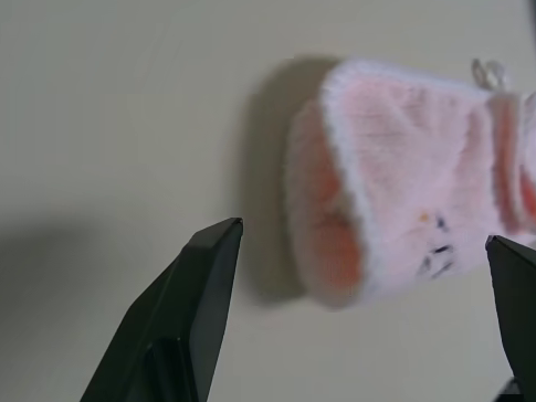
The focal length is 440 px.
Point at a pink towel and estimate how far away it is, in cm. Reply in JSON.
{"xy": [411, 165], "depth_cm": 21.2}
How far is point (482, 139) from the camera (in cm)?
27.1
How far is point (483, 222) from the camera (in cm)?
27.2
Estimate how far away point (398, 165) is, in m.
0.204
